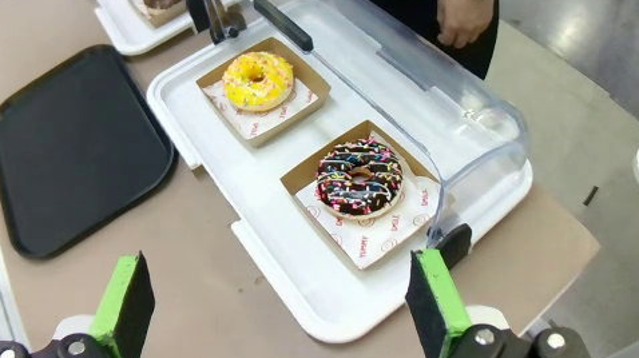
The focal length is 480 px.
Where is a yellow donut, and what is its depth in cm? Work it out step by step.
Position in the image: (258, 79)
Edges: (222, 82), (293, 82)
Span in pixels = 293 − 222 = 71 px
True span ≈ 9.3 cm
Depth = focal length × true span / span in pixels = 480 × 9.3 / 71 = 62.9 cm
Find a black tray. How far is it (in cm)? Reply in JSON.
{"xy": [79, 146], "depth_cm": 64.3}
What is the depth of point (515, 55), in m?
1.79
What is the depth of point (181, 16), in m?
0.78
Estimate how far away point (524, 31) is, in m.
1.89
